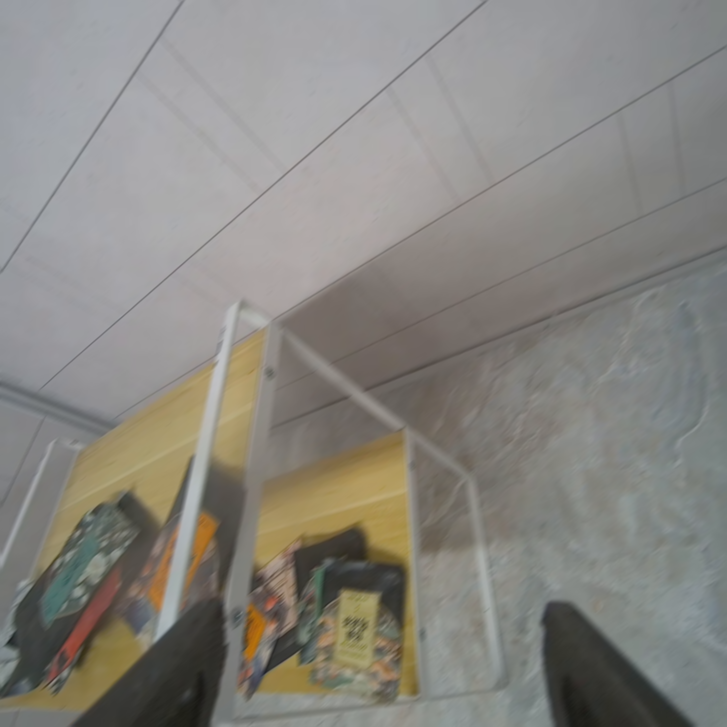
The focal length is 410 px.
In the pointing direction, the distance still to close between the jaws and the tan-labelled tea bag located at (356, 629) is 14.9 cm.
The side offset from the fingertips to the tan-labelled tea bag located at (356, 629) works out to 2.1 cm left.
